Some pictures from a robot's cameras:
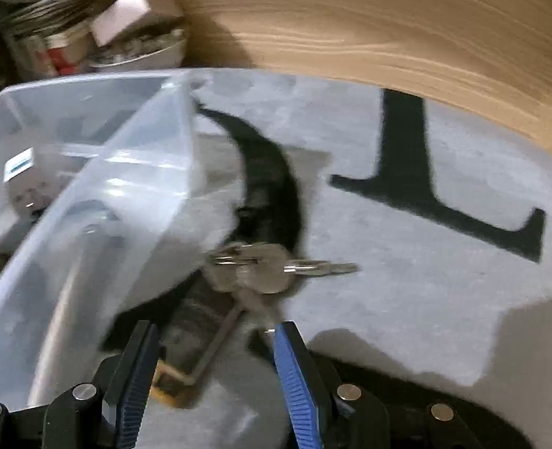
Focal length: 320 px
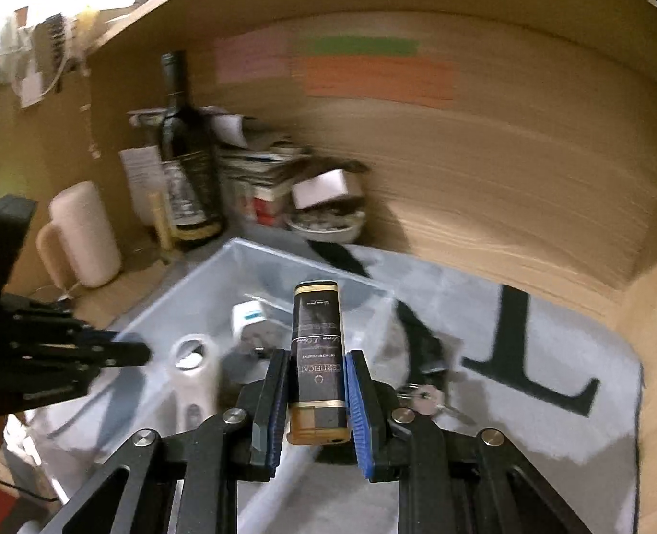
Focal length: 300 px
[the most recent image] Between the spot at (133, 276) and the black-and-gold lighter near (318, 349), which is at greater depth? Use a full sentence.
Of the spot at (133, 276) and the black-and-gold lighter near (318, 349), the one farther from the camera is the spot at (133, 276).
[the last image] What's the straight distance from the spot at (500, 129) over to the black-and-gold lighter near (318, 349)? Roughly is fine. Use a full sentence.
A straight line from the spot at (500, 129) to the black-and-gold lighter near (318, 349) would be 34 centimetres long.
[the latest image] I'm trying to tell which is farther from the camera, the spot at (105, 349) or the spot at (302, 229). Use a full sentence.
Comparing the spot at (302, 229) and the spot at (105, 349), the more distant object is the spot at (302, 229).
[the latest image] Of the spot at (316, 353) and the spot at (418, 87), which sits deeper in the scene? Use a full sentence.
Of the spot at (316, 353) and the spot at (418, 87), the one sitting further away is the spot at (418, 87).
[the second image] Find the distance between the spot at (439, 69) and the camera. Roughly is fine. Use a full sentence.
Measured from the camera, the spot at (439, 69) is 29 centimetres away.
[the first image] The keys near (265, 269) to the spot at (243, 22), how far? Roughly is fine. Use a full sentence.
The distance from the keys near (265, 269) to the spot at (243, 22) is 29 centimetres.
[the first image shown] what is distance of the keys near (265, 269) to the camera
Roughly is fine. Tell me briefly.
The keys near (265, 269) sit 15 centimetres from the camera.
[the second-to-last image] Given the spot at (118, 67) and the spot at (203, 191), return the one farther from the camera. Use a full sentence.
For the spot at (118, 67) versus the spot at (203, 191), the deeper object is the spot at (118, 67).
